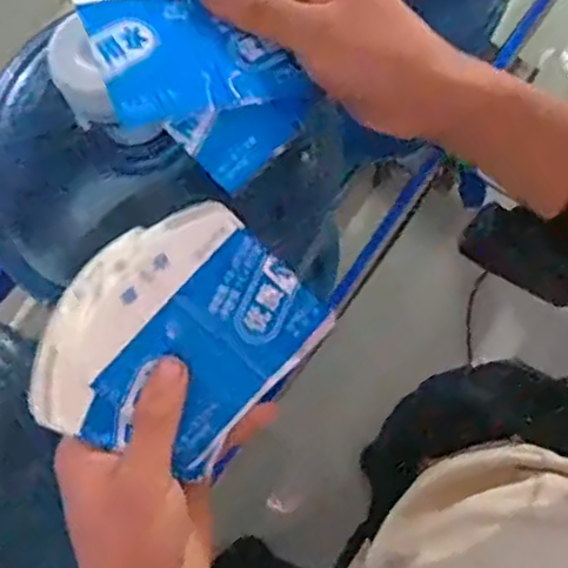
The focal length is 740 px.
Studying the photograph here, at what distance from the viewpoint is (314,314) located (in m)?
0.37

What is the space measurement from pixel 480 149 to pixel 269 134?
112 mm

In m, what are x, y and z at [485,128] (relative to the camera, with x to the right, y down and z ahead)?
(0.102, -0.079, 0.364)

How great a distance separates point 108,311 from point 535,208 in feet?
0.75

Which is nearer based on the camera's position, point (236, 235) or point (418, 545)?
point (236, 235)

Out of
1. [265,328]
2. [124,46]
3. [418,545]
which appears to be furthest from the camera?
[418,545]

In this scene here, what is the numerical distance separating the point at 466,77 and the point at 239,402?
0.638ft

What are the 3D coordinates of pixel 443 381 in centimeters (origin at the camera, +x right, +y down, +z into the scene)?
(13.2, 8.0, 60.9)

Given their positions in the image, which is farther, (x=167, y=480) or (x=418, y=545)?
(x=418, y=545)

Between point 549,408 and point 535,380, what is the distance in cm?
2.9

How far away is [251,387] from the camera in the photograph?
1.216 ft

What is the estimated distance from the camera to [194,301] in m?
0.36

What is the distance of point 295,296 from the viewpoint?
0.36 m

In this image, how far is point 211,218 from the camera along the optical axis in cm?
35.1

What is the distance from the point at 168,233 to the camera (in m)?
0.35

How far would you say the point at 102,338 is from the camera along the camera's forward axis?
1.155ft

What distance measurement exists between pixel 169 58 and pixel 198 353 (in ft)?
0.46

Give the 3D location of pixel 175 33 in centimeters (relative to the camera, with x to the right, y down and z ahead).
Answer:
(-5.0, -11.6, 34.0)

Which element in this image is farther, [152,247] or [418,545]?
[418,545]

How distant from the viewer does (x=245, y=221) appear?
0.35 meters

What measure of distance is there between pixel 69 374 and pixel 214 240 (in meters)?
0.09

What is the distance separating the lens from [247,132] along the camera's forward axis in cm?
34.5

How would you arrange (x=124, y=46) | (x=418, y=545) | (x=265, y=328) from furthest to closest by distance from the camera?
(x=418, y=545)
(x=265, y=328)
(x=124, y=46)
